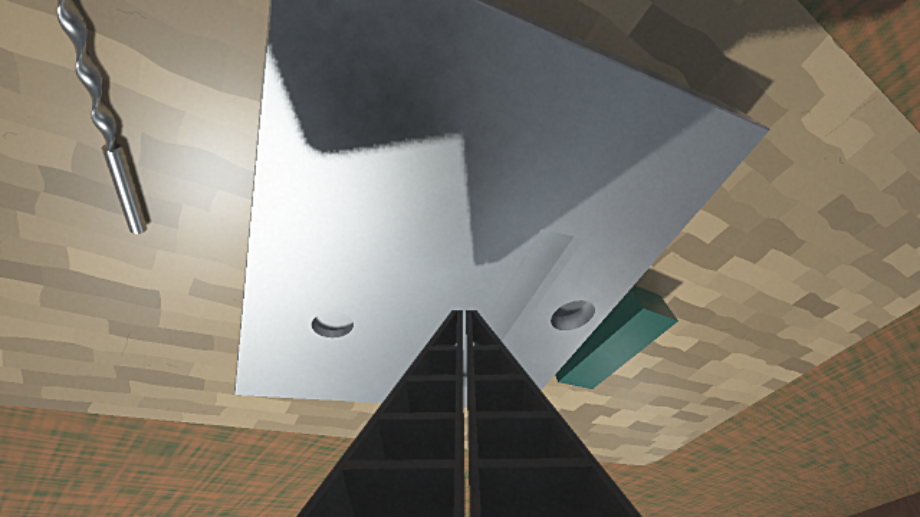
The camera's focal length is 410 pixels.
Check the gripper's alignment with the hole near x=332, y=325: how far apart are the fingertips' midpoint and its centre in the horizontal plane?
0.050 m

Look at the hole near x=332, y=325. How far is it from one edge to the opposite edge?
0.016 m

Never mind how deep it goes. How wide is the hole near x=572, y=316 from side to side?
0.020 m

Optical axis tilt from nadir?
43°

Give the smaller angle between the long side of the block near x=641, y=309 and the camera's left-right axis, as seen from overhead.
60°

